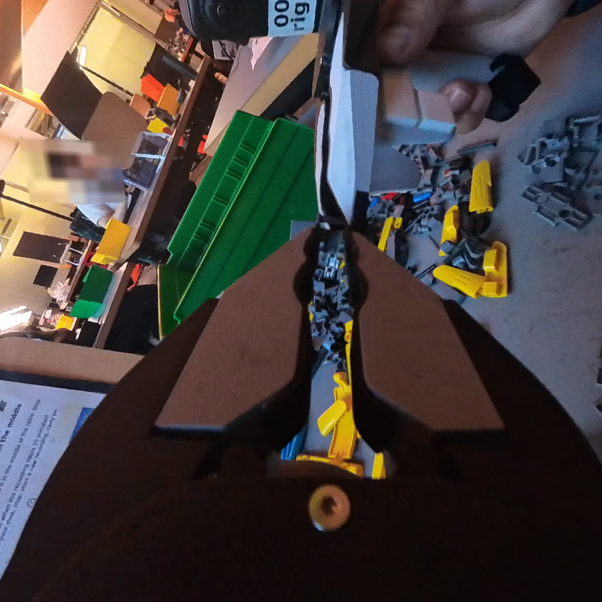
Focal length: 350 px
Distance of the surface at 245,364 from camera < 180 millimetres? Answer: Yes.
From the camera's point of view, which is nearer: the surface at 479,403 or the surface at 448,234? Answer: surface at 479,403
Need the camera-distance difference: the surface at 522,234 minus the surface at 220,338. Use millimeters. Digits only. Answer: 116
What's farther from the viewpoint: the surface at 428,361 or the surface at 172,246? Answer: surface at 172,246
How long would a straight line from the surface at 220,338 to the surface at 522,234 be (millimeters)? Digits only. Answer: 203
